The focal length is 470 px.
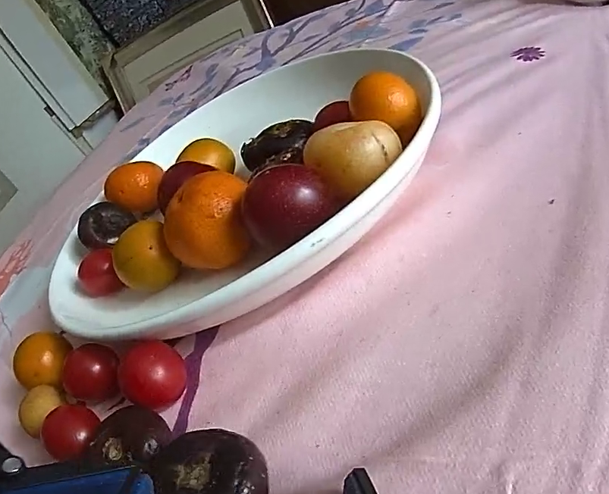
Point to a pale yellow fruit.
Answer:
(40,409)

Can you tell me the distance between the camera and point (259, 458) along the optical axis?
0.133m

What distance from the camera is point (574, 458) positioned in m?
0.100

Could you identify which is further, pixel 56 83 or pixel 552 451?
pixel 56 83

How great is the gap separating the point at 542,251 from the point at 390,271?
0.202 ft

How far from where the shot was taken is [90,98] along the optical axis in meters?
1.503

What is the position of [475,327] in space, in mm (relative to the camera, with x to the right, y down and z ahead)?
(58, 24, 148)

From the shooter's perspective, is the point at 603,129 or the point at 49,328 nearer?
the point at 603,129

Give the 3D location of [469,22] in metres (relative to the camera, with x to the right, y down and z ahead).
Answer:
(0.155, -0.217, 0.382)

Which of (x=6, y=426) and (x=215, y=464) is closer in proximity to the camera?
(x=215, y=464)

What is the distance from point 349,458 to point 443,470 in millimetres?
30

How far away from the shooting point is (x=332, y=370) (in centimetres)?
16.1

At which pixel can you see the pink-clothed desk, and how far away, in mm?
(550, 301), 141 mm

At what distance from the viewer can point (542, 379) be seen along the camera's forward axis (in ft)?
0.399

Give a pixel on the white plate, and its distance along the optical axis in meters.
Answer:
(307,255), 0.162 meters

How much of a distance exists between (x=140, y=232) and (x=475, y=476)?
0.187 m

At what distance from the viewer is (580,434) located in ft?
0.340

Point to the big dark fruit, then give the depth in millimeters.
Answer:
(209, 491), 120 millimeters

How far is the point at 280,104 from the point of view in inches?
13.46

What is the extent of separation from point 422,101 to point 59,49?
161.6 centimetres

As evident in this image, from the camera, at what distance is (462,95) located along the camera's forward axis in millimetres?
274
